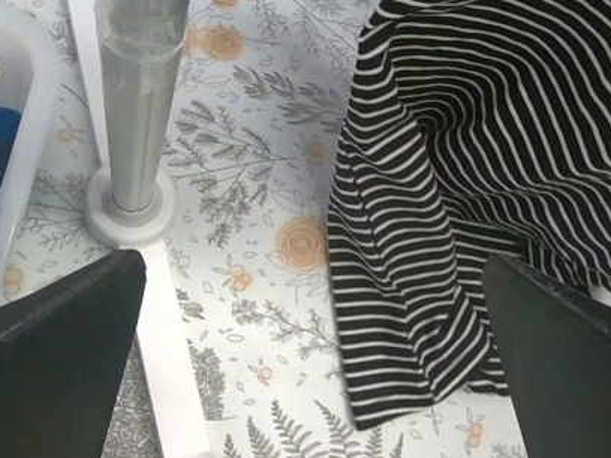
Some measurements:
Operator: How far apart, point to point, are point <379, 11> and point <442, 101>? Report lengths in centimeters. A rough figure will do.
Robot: around 12 centimeters
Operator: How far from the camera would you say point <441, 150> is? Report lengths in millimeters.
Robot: around 367 millimeters
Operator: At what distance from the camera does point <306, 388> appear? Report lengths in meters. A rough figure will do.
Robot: around 0.41 meters
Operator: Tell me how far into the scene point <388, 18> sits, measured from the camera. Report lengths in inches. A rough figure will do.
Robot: around 10 inches
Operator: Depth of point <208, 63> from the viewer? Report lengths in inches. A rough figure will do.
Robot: around 17 inches
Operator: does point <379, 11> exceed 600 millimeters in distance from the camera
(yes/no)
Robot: no
